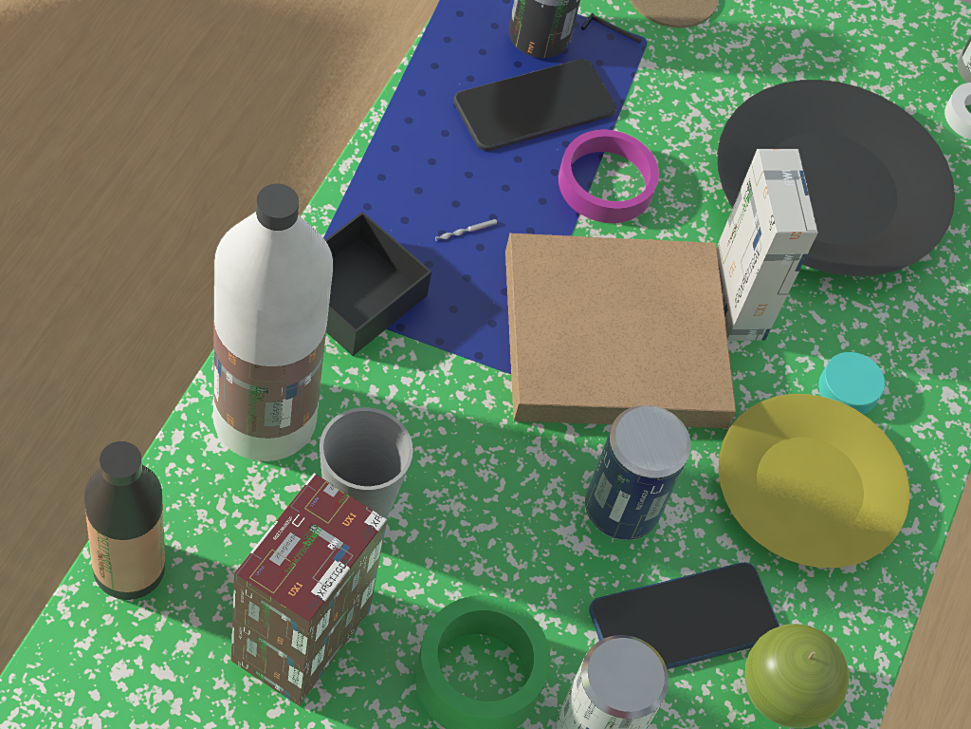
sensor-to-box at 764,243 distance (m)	1.58
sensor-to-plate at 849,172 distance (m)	1.81
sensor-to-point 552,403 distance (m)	1.60
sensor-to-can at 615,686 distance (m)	1.37
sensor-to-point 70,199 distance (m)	2.63
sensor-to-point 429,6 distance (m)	2.90
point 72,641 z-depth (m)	1.46
